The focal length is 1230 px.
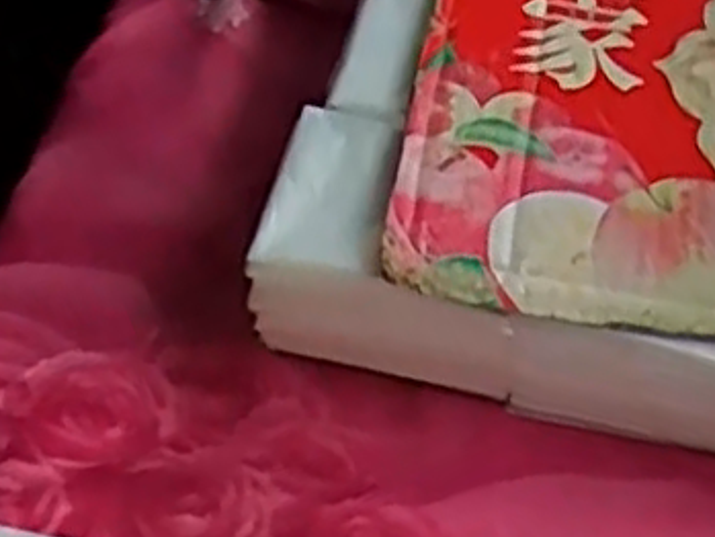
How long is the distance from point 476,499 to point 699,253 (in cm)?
10.7

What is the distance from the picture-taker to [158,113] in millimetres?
504

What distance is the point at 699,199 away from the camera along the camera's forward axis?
398mm

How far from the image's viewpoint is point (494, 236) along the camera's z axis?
38.6 centimetres

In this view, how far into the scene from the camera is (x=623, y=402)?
40.6 centimetres

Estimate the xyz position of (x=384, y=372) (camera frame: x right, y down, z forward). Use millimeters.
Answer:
(9, 36, 427)

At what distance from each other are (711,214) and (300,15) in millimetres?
199

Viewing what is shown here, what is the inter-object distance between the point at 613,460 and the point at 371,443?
3.24 inches

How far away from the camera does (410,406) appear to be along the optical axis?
42.6 cm

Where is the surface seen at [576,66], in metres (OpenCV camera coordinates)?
(0.076, -0.070, 0.426)

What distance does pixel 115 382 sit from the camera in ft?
1.396

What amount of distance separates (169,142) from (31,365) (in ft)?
0.357

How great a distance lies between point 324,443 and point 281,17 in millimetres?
189

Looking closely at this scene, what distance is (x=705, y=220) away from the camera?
39.5 cm

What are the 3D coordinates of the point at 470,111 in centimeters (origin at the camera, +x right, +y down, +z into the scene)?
(3.8, -5.2, 41.2)

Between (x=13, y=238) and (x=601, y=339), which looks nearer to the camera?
(x=601, y=339)

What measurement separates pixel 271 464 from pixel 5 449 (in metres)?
0.088

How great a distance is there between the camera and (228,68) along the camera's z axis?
1.650 ft

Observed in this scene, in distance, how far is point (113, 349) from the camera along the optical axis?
433 millimetres

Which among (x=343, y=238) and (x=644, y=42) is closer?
(x=343, y=238)

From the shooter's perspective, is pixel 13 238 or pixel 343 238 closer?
pixel 343 238
